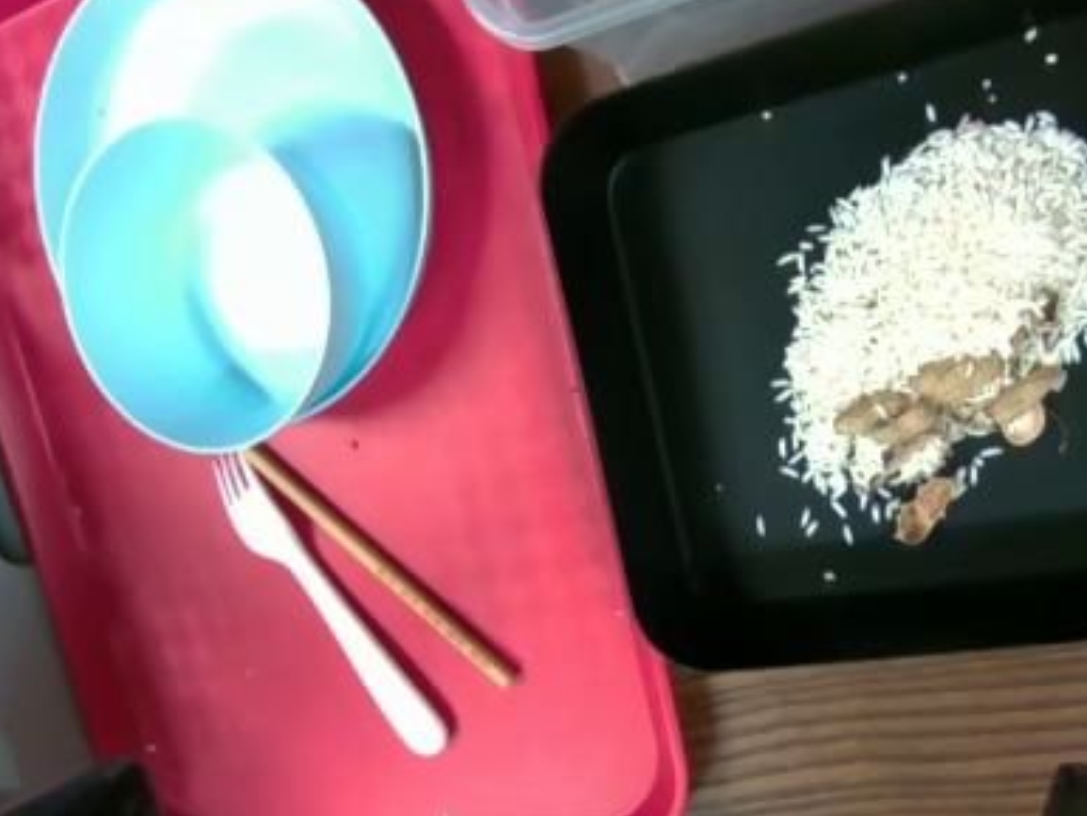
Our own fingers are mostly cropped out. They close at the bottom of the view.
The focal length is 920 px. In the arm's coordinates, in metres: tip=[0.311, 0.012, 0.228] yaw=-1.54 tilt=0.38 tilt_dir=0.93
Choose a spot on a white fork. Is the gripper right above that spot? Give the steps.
White fork: pixel (258, 518)
Going straight down, the gripper lands at: (807, 448)
Error right in the picture: about -0.227 m
Error up in the picture: about -0.043 m
Picture right, in the arm's axes = (cos(yaw), sin(yaw)) = (cos(-1.54), sin(-1.54)) = (0.031, -1.000)
Picture up, in the arm's axes = (-sin(yaw), cos(yaw)) = (1.000, 0.031)
Move = error right * picture right + error up * picture up = -0.227 * (0.031, -1.000) + (-0.043) * (1.000, 0.031) = (-0.050, 0.226) m
Target = tip + move = (0.311, 0.012) + (-0.050, 0.226) = (0.261, 0.238) m
Distance to move = sqrt((-0.050)^2 + 0.226^2) = 0.231 m
Lined up (within 0.02 m)? 0.231 >= 0.02, so no
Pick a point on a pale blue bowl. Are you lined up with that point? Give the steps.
Pale blue bowl: pixel (196, 278)
Going straight down, the gripper lands at: (807, 448)
Error right in the picture: about -0.251 m
Error up in the picture: about 0.058 m
Picture right, in the arm's axes = (cos(yaw), sin(yaw)) = (cos(-1.54), sin(-1.54)) = (0.031, -1.000)
Picture up, in the arm's axes = (-sin(yaw), cos(yaw)) = (1.000, 0.031)
Move = error right * picture right + error up * picture up = -0.251 * (0.031, -1.000) + 0.058 * (1.000, 0.031) = (0.050, 0.253) m
Target = tip + move = (0.311, 0.012) + (0.050, 0.253) = (0.361, 0.265) m
Distance to move = sqrt(0.050^2 + 0.253^2) = 0.258 m
Lined up (within 0.02 m)? 0.258 >= 0.02, so no
